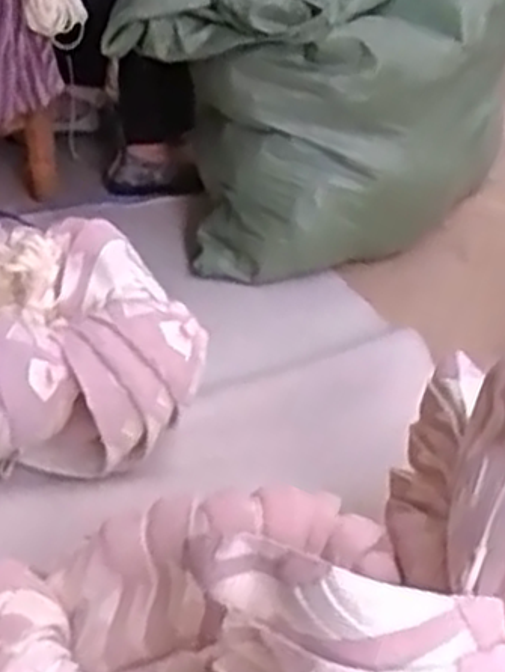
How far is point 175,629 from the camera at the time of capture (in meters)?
0.82

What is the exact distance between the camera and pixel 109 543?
0.82 meters

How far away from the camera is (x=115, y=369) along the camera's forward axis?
108.9 cm

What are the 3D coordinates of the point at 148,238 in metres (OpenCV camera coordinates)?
(-0.150, -0.141, 1.521)

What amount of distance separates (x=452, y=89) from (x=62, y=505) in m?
0.91

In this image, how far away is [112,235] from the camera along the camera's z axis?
121.7 centimetres

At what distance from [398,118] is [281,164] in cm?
17.5

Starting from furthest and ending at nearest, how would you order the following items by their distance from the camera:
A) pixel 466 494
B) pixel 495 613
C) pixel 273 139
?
1. pixel 273 139
2. pixel 466 494
3. pixel 495 613

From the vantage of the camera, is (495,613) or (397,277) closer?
(495,613)

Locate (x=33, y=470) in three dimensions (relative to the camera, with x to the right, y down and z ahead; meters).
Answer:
(-0.229, 0.139, 1.137)

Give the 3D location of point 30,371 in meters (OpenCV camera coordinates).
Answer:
(-0.222, 0.034, 1.076)

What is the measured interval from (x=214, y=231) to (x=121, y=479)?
1.586ft

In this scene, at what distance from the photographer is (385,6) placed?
1.42m

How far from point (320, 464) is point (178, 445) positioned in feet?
0.52

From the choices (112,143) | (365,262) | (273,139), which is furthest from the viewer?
(112,143)

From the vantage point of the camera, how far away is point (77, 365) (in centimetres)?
107.6

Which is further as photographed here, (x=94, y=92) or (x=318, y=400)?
(x=94, y=92)

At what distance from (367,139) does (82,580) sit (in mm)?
745

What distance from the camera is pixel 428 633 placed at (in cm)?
64.9

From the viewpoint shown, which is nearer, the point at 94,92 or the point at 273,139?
the point at 273,139

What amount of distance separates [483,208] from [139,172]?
1.880ft

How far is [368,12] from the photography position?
1.42 meters

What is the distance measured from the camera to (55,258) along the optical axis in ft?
3.86
